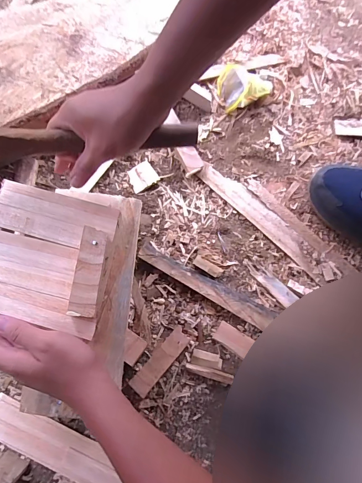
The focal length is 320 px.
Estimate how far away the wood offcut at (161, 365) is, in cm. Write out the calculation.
Endpoints: (182, 332), (134, 391)
Actual span ≈ 11.6 cm
Span in pixels = √((182 − 134)² + (391 − 332)²) = 76 px
Distance = focal length × actual span / span in pixels = 320 × 11.6 / 76 = 48.8 cm
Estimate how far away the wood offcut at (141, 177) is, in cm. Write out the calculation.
Endpoints: (130, 184), (154, 169)
Actual span ≈ 4.8 cm
Span in pixels = √((154 − 130)² + (184 − 169)²) = 28 px
Distance = focal length × actual span / span in pixels = 320 × 4.8 / 28 = 54.9 cm
